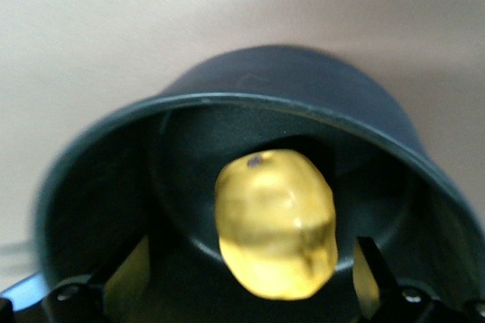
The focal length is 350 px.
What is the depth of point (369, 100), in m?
0.133
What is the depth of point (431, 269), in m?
0.165
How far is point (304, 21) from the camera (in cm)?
16.2
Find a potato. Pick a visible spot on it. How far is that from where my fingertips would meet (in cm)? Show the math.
Where the fingertips would meet: at (254, 244), depth ≈ 16.4 cm
Potato: at (275, 225), depth ≈ 15.4 cm
Forward = object depth - fingertip depth = 15.4 - 16.4 = -1.0 cm
Right of the fingertips ≈ 1.0 cm
Down from the fingertips ≈ -1.2 cm
Straight-line distance = √(forward² + right² + down²) = √((-1.0)² + 1.0² + (-1.2)²) = 1.9 cm
